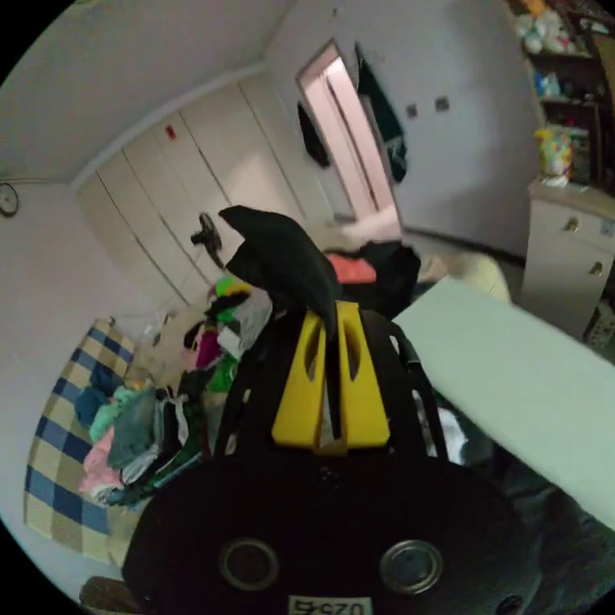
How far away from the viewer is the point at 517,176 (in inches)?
38.69

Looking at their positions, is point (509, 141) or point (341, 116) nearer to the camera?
point (509, 141)

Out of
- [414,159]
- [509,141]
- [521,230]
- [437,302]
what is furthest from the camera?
[414,159]

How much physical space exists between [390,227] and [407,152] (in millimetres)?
1134

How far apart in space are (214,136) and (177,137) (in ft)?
1.780

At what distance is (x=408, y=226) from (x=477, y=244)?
3.134 feet

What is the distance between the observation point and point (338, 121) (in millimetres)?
2426

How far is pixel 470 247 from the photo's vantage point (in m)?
1.788

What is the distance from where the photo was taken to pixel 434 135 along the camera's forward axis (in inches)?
54.41

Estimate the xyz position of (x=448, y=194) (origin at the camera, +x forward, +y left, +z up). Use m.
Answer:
(1.685, -1.291, 1.071)

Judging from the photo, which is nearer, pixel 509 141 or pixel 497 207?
pixel 509 141

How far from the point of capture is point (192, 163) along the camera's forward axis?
2.668 meters

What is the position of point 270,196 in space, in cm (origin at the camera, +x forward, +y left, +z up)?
(334.0, 62.8, 173.9)

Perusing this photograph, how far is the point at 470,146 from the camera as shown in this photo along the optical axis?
1179mm

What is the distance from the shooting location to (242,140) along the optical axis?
2.762 meters

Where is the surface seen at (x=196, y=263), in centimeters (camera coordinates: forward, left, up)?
(333.5, 176.9, 66.9)

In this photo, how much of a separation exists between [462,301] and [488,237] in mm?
1740

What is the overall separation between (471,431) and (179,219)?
375.8 cm

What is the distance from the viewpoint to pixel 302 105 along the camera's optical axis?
2358 mm

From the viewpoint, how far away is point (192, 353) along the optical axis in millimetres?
1284

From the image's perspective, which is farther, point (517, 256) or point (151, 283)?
point (151, 283)

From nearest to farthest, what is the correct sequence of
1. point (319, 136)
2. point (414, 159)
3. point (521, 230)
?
point (521, 230), point (414, 159), point (319, 136)

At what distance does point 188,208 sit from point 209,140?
102.2 centimetres
